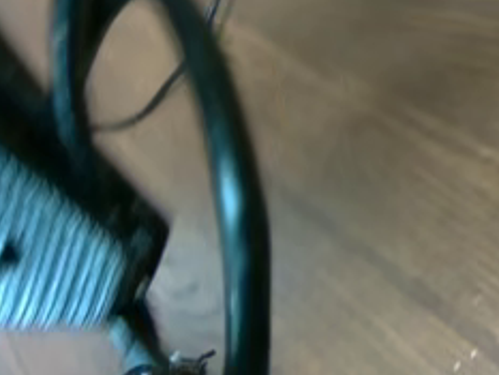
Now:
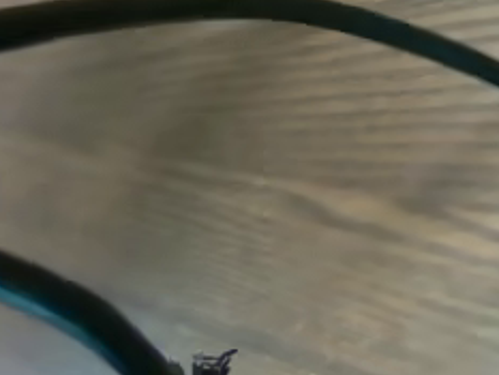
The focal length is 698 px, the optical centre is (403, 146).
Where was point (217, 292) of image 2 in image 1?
[405, 238]
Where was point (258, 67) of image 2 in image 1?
out of view
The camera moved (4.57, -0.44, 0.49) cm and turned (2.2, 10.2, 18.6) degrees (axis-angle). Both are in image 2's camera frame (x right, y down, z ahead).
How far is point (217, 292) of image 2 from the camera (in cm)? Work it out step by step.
Same point in image 1: (405, 238)
Lens distortion: small
With the camera's turn undone = (405, 238) rotated by (-2.2, -10.2, -18.6) degrees = (316, 281)
Parallax in x = 316 − 217 = 99 px
Pixels from centre = 316 − 403 = -87 px
Depth = (focal length × move right − pixels from centre × move ahead) ÷ parallax = (698 × 4.57 − (-87) × 0.49) ÷ 99 = (3189.86 − (-42.63)) ÷ 99 = 3232.49 ÷ 99 = 32.7 cm
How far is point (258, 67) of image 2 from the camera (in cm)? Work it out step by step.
Same point in image 1: out of view, so can't triangulate
Depth ≈ 31.0 cm
